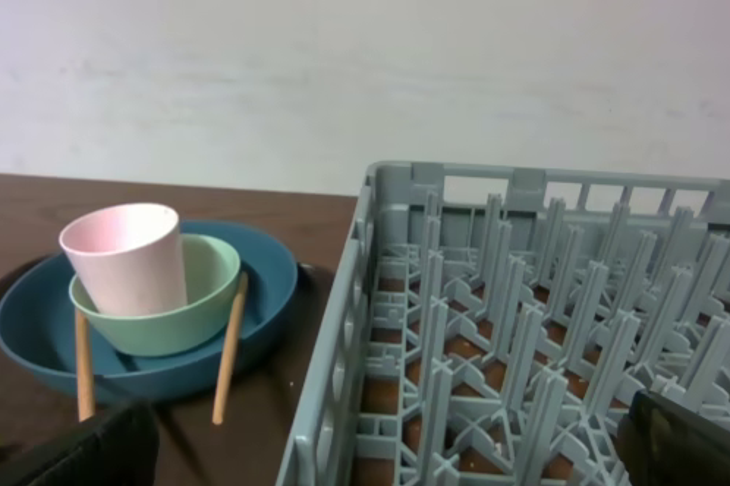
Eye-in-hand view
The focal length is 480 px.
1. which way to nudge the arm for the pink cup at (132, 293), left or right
Left
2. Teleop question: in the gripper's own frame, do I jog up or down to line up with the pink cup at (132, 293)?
Down
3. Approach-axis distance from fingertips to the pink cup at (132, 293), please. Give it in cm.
20.6 cm
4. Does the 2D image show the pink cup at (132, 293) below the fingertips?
No
